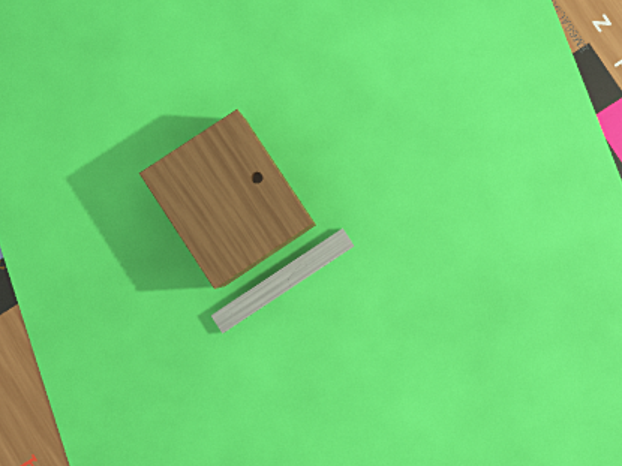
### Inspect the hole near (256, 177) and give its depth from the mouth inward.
about 0.007 m

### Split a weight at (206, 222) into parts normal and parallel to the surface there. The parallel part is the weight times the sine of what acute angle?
about 0 deg

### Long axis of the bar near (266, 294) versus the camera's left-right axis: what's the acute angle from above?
about 33 deg

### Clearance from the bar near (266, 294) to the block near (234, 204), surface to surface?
about 0.009 m

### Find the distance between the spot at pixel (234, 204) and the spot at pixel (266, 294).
about 0.055 m

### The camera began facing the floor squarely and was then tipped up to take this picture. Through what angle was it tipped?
about 3 deg

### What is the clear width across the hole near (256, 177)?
about 0.006 m

